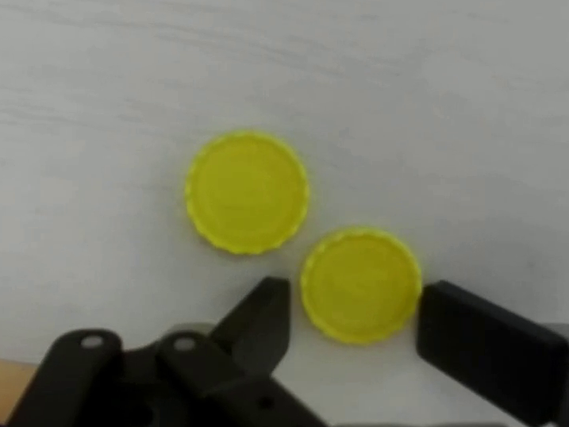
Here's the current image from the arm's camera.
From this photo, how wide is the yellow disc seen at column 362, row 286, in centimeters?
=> Around 3.2 cm.
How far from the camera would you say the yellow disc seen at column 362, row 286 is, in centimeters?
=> Around 15.1 cm.
